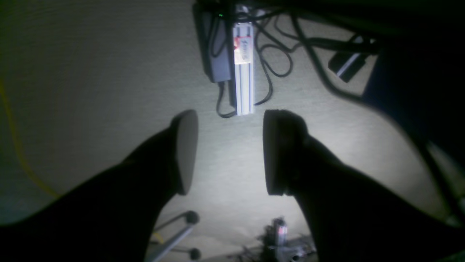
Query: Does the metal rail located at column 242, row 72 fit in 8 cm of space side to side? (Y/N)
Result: Y
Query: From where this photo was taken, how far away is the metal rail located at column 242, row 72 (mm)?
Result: approx. 613 mm
